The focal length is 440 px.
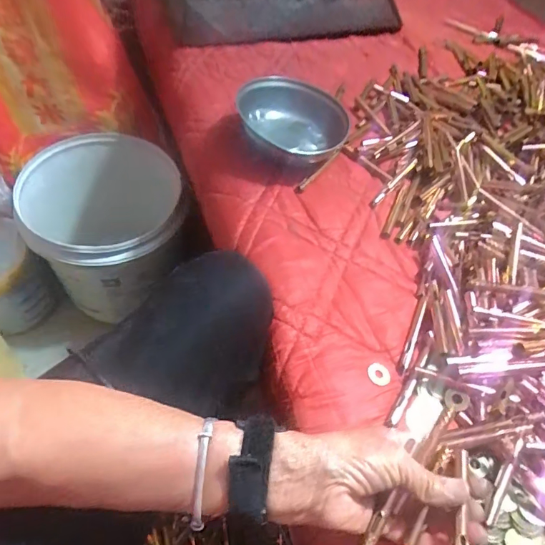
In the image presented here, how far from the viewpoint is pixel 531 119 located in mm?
635

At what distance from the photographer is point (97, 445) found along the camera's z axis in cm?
28.2

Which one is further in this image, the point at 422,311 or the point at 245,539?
the point at 245,539

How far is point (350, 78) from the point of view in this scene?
27.80 inches

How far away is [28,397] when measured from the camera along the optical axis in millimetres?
292

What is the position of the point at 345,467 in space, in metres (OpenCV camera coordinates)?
(0.049, 0.130, 0.295)

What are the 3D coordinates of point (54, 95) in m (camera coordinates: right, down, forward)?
(-0.381, -0.310, 0.771)

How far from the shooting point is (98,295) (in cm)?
81.9

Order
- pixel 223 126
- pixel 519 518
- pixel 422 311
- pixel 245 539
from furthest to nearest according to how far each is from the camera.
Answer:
pixel 245 539, pixel 223 126, pixel 422 311, pixel 519 518

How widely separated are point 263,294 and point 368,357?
0.119 metres

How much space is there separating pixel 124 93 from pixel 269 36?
1.031ft

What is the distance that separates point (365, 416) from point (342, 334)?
8.0cm

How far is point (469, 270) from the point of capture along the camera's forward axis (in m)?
0.460

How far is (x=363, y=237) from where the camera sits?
50.3 centimetres

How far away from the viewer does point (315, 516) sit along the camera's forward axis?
11.55 inches

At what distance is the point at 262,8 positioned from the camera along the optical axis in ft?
2.092

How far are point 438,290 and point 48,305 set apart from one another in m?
0.716

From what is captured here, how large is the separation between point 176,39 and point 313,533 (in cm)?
80.9

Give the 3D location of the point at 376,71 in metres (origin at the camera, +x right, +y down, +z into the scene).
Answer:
(0.176, -0.339, 0.745)

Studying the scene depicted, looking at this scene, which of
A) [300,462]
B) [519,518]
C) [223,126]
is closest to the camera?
[300,462]

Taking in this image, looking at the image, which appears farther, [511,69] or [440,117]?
[511,69]

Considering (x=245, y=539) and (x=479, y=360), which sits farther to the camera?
(x=245, y=539)

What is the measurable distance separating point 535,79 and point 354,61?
28.6 cm
